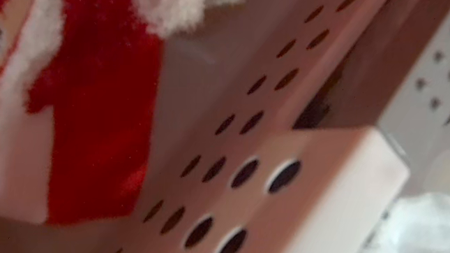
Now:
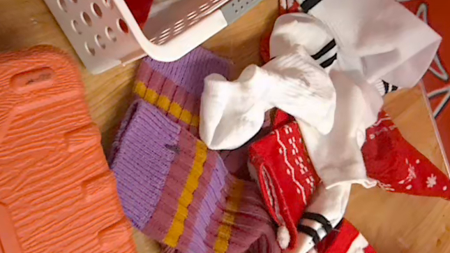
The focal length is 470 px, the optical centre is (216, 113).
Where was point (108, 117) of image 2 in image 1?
out of view
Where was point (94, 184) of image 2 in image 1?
out of view
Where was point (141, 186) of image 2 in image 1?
out of view
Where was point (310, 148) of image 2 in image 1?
out of view
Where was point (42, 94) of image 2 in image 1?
out of view
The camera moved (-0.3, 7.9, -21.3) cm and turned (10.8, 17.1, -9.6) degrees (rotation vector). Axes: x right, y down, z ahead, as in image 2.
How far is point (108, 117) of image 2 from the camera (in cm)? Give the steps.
Match in image 1: out of view, so can't triangulate
Depth ≈ 32.2 cm
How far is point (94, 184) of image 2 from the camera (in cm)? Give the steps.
Match in image 1: out of view, so can't triangulate
Depth ≈ 25.0 cm
